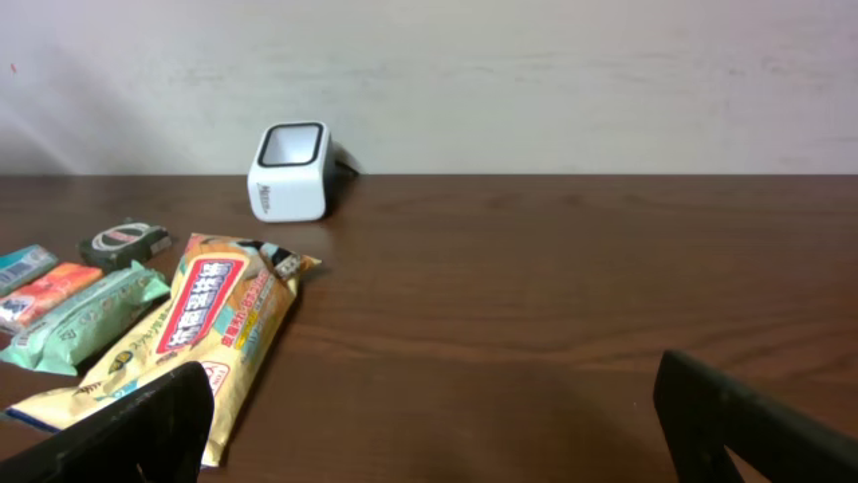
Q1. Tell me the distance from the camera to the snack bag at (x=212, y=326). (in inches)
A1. 12 inches

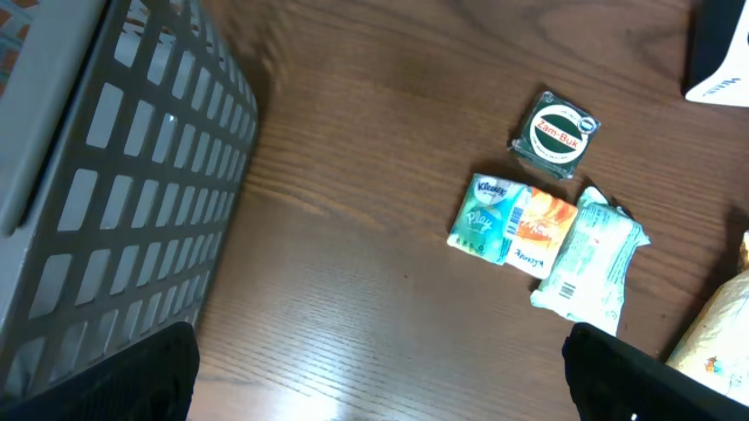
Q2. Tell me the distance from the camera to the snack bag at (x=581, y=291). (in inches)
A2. 14 inches

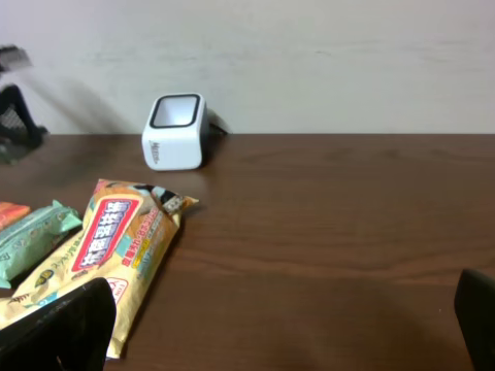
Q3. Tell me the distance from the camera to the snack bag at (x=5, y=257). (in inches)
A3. 13 inches

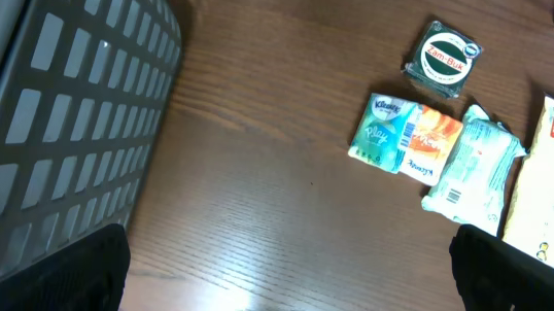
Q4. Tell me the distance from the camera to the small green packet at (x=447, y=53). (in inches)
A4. 14 inches

